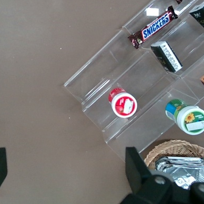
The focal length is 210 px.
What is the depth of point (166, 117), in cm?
52.9
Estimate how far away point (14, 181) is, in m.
0.665
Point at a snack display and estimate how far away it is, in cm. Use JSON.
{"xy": [161, 58], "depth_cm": 45.8}
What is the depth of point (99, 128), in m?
0.625
